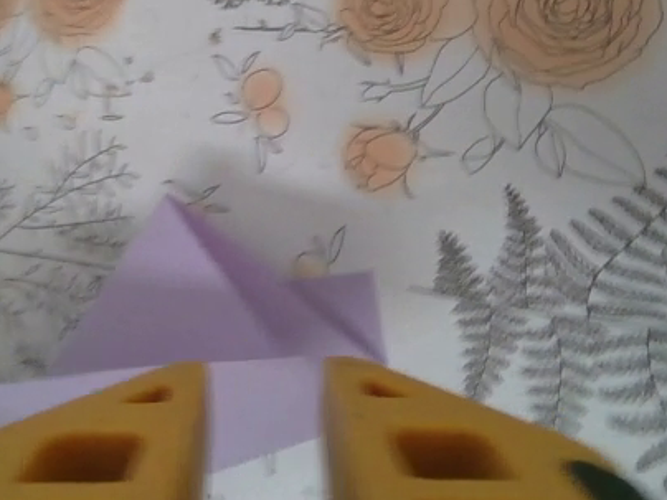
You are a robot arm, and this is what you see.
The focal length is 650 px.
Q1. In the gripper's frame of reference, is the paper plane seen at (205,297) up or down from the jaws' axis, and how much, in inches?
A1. 1.6 inches down

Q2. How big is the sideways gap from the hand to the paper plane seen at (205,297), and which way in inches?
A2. 0.6 inches left

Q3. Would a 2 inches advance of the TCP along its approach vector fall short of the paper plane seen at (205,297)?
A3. yes

